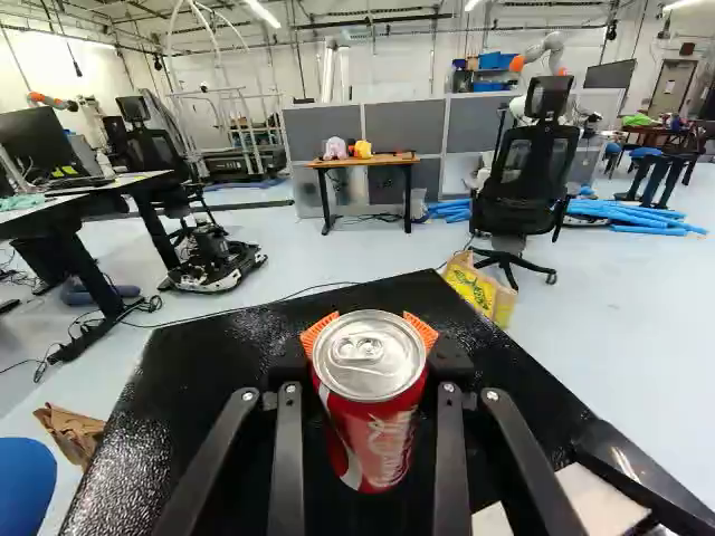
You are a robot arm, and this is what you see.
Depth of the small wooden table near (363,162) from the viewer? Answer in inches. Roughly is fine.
91 in
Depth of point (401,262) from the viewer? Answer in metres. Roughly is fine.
2.17 m
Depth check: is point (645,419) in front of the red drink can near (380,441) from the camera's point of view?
Nope
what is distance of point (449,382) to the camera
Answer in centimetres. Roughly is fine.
13 cm
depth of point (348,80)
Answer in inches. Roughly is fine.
117 in
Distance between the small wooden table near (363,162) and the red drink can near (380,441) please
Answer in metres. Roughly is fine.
2.44 m
